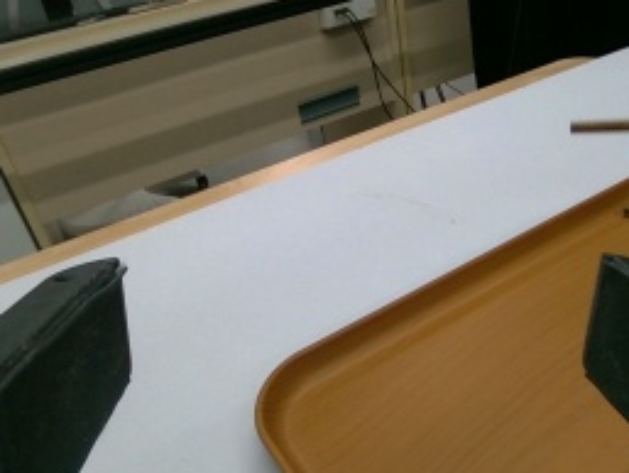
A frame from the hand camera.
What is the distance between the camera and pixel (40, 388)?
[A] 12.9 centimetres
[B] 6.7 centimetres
B
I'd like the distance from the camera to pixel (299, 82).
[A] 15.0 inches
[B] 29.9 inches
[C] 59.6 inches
C
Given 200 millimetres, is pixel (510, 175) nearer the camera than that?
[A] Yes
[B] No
B
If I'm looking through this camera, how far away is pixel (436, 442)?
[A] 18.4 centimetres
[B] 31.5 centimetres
A
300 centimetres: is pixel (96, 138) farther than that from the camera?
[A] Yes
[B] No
B
